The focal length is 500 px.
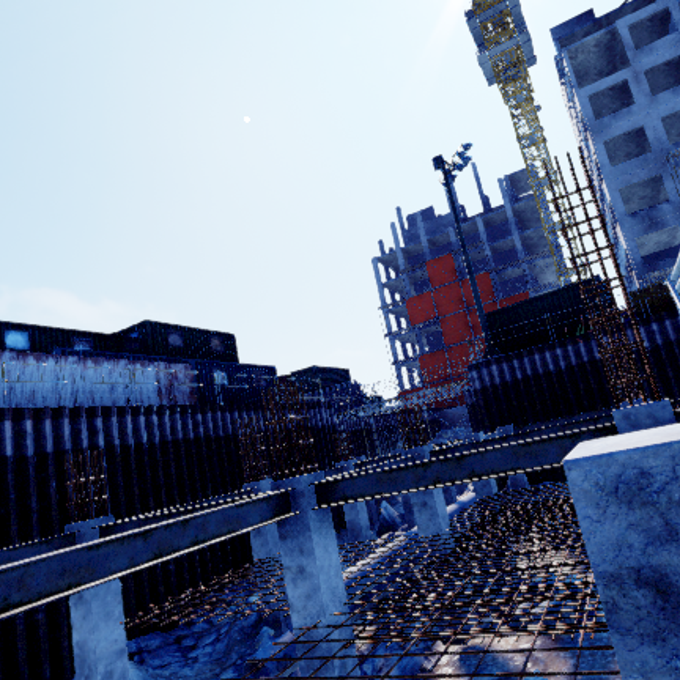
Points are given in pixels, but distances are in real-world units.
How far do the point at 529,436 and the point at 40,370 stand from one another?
51.1 ft

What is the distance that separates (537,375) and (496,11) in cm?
4828

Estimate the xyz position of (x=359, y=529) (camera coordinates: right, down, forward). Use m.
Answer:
(0.80, 6.77, 17.97)

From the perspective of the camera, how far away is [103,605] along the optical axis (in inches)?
386

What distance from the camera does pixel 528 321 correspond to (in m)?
23.1

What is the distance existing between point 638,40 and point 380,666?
157 feet

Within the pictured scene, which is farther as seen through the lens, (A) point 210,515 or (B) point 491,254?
(B) point 491,254

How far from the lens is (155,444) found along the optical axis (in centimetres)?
1749

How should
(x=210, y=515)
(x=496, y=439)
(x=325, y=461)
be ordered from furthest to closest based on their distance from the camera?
(x=325, y=461) → (x=496, y=439) → (x=210, y=515)

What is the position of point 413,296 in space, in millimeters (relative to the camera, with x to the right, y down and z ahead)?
(10171, -5839, 66972)

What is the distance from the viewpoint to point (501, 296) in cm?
6272

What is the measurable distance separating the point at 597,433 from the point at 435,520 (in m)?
6.54

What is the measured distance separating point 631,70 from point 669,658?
4566 cm

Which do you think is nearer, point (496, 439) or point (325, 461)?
point (496, 439)

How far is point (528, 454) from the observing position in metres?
6.21

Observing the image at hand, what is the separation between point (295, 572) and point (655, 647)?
23.1 feet

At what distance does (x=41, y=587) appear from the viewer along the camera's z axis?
460 centimetres

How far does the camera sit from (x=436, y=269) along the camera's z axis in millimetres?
65621

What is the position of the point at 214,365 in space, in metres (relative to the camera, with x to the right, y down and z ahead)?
(-5.75, 1.22, 24.54)

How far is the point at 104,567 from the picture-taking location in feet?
16.7

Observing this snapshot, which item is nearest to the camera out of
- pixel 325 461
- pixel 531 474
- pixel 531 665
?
pixel 531 665

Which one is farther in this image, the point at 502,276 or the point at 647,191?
the point at 502,276

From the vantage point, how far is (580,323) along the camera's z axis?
22635mm
